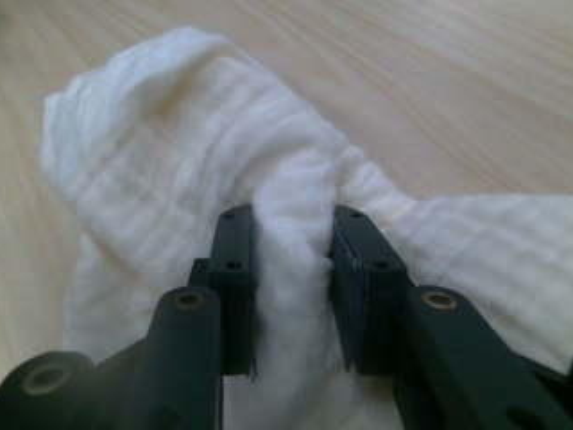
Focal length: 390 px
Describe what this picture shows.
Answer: A dark gripper has its fingers on either side of a crumpled white cloth on a light wood-grain surface.
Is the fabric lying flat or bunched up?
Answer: Bunched up
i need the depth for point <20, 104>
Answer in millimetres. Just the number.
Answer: 187
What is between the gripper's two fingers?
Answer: Part of a white cloth is between the gripper's two fingers.
